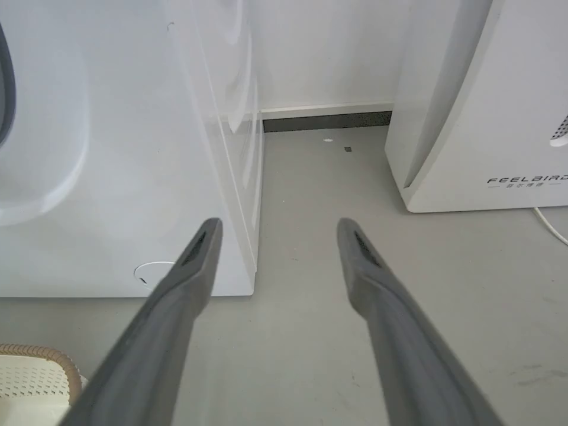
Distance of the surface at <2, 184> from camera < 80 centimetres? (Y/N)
Y.
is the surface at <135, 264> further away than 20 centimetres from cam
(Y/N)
Y.
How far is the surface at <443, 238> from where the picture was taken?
About 57.2 centimetres.
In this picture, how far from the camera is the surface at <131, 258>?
About 39.2 centimetres.
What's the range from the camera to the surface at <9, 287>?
About 46.7 centimetres.
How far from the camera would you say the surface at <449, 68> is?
About 40.8 centimetres.
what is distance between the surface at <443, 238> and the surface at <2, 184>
About 68.5 centimetres.
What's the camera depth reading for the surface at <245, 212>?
About 42.0 centimetres.
